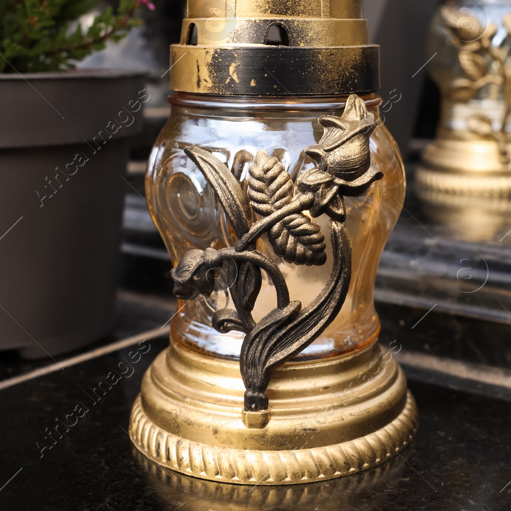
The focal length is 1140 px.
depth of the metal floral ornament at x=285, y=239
About 41.2 cm
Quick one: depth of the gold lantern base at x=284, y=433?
About 42.5 cm
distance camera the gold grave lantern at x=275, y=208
About 41.2 cm
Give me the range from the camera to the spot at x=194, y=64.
About 43.2 cm
